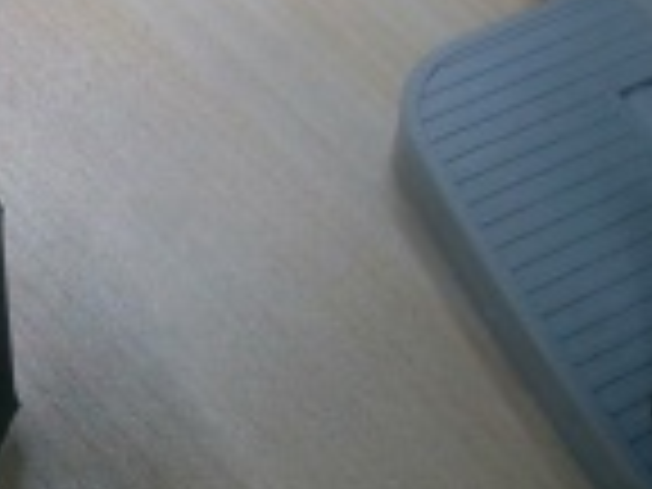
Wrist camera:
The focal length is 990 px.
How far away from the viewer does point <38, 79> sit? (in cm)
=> ~13.2 centimeters.
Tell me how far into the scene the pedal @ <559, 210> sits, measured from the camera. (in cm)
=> ~11.9 centimeters.
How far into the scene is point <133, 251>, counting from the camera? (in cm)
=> ~12.1 centimeters.
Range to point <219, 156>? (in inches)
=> ~5.1 inches.
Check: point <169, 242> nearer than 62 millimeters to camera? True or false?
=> False.
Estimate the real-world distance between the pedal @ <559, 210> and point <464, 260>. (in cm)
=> ~1.3 centimeters.
